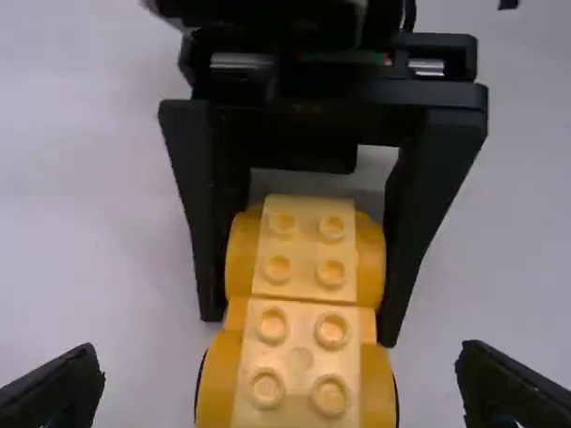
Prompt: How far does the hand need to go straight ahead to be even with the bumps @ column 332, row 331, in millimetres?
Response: 14 mm

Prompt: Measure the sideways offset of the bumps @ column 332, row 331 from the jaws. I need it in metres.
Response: right by 0.016 m

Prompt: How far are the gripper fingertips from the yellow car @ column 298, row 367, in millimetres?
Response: 10 mm

